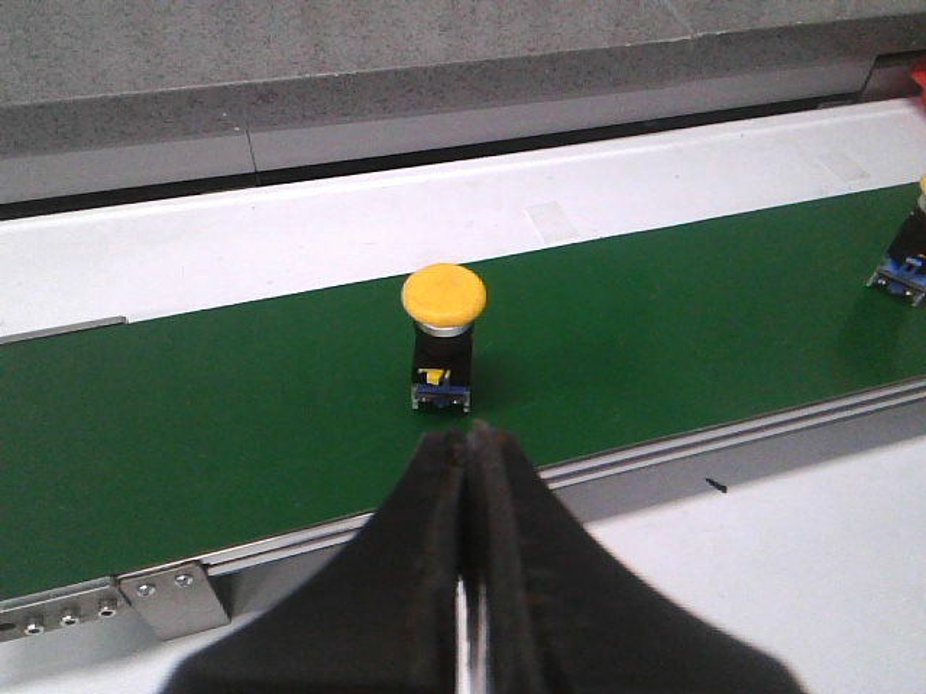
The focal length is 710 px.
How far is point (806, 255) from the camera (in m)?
0.451
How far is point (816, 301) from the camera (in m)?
0.423
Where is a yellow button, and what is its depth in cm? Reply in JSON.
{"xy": [444, 295], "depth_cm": 31.4}
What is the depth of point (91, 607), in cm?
30.2
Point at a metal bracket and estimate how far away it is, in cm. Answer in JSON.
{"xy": [175, 599], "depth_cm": 32.2}
